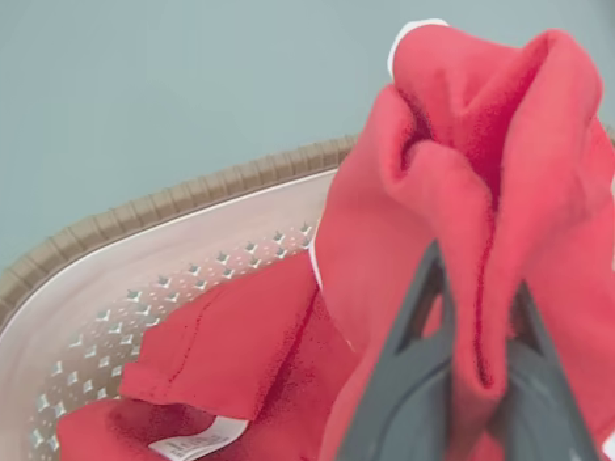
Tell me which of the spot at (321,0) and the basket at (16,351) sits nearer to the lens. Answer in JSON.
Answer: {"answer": "basket at (16,351)"}
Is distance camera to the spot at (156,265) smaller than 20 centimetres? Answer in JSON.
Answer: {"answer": false}
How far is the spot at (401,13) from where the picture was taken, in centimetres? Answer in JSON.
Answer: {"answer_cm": 47.8}
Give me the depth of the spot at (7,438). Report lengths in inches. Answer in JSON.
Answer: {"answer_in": 10.0}
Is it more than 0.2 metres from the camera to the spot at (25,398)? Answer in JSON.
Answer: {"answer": true}
